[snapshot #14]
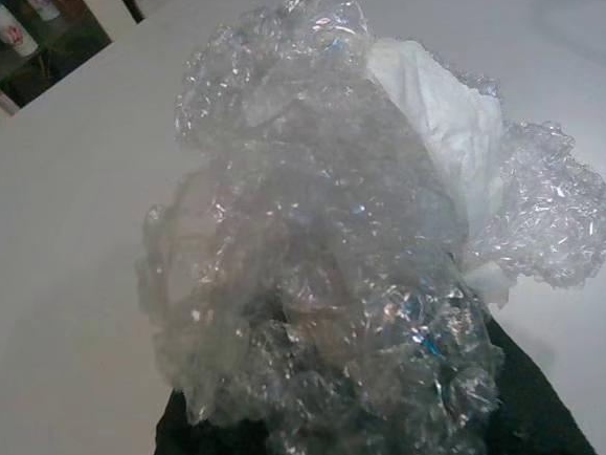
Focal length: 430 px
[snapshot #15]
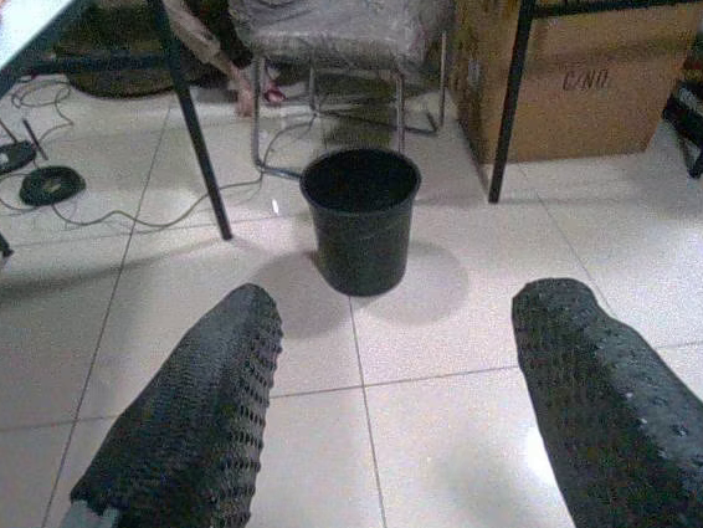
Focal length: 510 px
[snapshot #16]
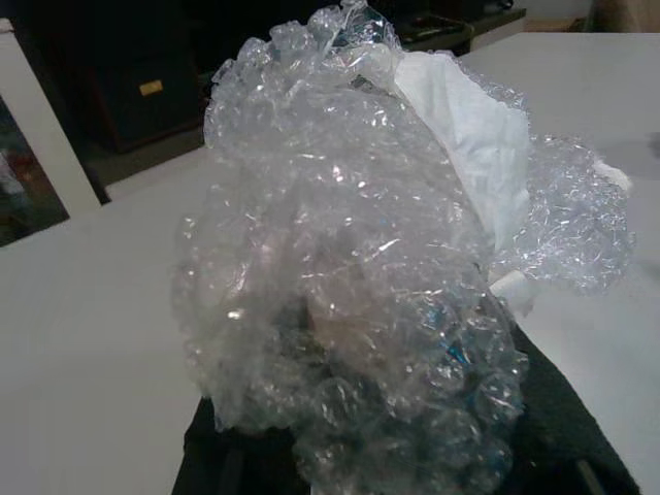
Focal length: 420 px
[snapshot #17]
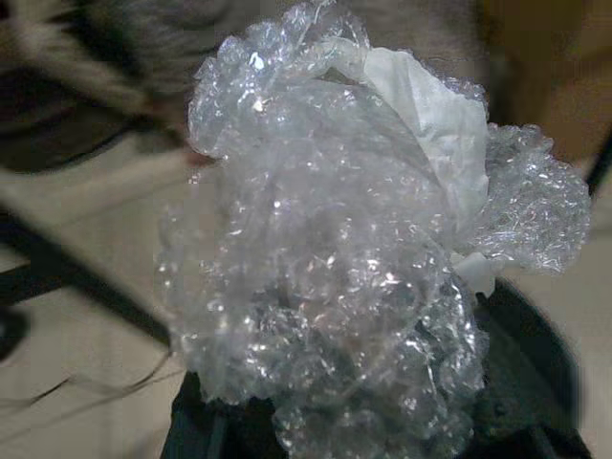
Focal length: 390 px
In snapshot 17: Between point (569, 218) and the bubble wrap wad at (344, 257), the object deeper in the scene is point (569, 218).
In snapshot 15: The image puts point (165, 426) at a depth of 6.2cm.
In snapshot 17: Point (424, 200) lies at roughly 7.5cm from the camera.
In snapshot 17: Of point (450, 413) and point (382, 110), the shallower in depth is point (450, 413).
